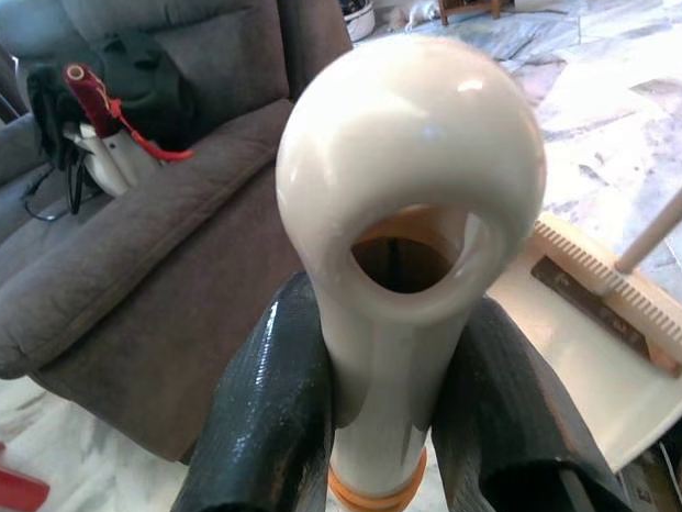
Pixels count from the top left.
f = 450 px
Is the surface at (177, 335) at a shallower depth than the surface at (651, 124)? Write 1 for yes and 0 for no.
1
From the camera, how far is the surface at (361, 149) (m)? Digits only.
0.067
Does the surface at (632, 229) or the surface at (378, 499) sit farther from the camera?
surface at (632, 229)
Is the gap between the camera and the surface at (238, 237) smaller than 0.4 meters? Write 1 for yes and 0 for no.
0
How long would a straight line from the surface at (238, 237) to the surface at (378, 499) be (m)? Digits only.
0.787
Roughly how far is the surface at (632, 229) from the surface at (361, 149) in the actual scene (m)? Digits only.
1.190
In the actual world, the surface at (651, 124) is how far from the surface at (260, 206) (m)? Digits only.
1.171
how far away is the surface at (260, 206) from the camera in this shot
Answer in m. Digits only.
0.871
